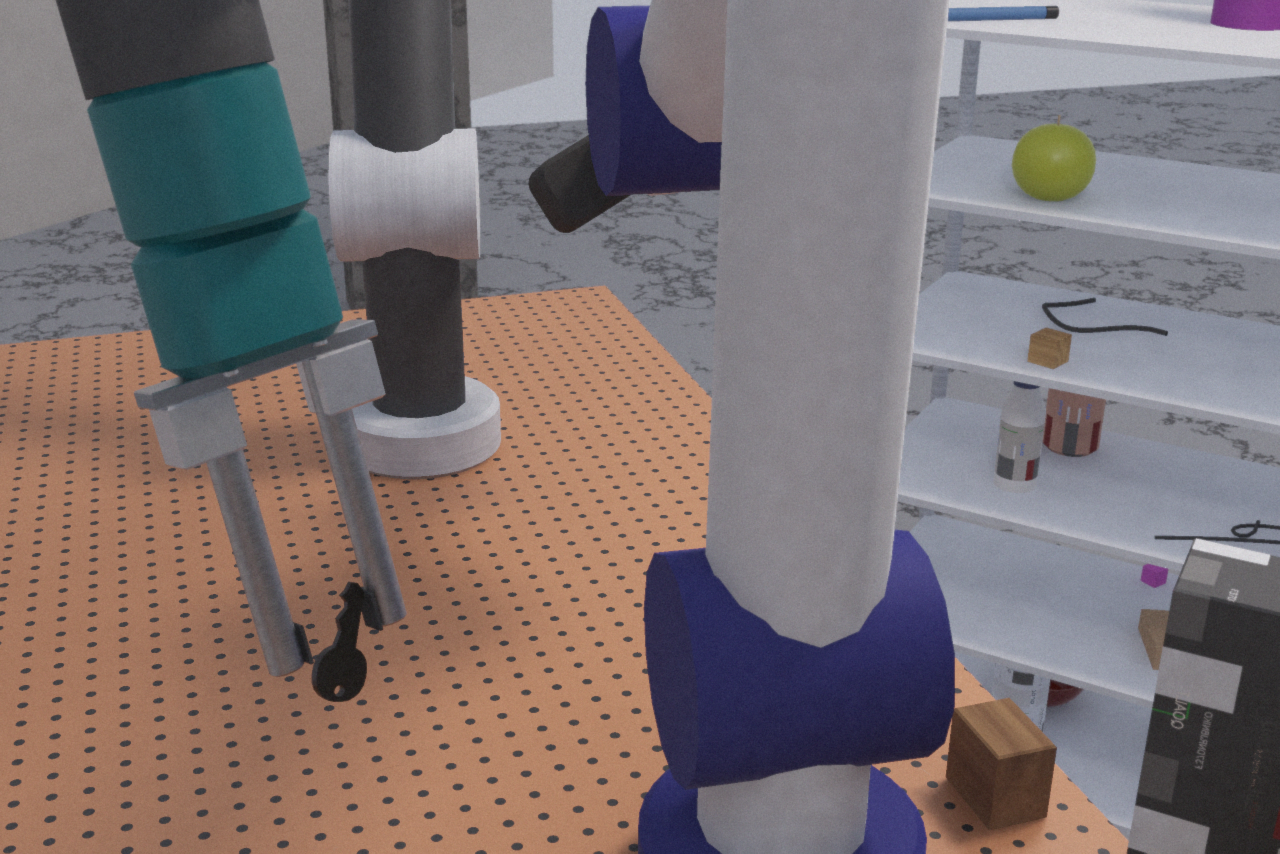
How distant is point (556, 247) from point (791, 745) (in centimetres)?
327.4

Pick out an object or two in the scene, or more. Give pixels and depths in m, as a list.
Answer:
- key (343, 653): 0.536 m

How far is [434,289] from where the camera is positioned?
0.93 meters

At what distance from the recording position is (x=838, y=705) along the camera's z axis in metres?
0.53

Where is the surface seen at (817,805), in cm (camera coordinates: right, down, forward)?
(6.6, 14.1, 55.4)

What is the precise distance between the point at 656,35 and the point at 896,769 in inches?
13.61

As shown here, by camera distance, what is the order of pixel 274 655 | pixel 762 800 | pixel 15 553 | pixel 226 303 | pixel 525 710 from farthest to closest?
pixel 15 553
pixel 525 710
pixel 762 800
pixel 274 655
pixel 226 303

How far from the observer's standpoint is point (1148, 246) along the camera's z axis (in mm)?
3785

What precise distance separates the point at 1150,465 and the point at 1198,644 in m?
1.39

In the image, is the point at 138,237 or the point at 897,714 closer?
the point at 138,237

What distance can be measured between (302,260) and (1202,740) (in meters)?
0.33

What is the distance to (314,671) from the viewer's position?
1.742ft

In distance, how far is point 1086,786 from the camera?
1.77 m

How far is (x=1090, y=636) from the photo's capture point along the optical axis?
1746mm

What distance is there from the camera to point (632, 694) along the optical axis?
736 millimetres

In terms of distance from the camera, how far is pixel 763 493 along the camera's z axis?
0.50 m

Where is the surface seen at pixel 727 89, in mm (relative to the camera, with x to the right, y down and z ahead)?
(28, -106, 467)

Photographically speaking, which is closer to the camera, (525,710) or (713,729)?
(713,729)
